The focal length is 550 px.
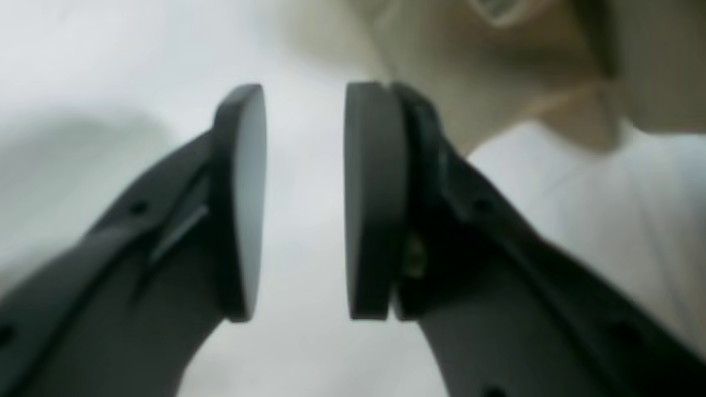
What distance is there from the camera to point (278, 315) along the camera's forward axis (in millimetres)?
210

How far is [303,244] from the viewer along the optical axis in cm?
21.1

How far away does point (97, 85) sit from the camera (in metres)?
0.196

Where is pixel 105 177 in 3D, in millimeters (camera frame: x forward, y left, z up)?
(197, 91, 8)

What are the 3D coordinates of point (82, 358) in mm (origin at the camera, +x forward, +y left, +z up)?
(63, 31, -18)

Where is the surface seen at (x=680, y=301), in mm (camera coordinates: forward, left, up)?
(242, -136, -42)

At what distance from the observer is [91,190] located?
0.196 meters

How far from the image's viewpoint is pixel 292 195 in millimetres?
210

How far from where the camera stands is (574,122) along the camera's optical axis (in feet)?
0.767

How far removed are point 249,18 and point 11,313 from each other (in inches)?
6.52

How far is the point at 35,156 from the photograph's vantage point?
19.2cm

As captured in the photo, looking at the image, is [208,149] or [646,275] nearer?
[208,149]

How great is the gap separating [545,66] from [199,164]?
164 mm

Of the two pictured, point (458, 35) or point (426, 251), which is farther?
point (458, 35)

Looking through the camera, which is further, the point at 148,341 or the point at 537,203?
the point at 537,203

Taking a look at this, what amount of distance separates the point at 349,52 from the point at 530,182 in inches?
3.58

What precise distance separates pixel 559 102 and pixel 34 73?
0.667 ft

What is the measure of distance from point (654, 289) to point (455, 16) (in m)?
0.141

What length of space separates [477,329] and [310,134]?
13.9cm

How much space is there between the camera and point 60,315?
2.46 inches

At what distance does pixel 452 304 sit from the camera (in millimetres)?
90
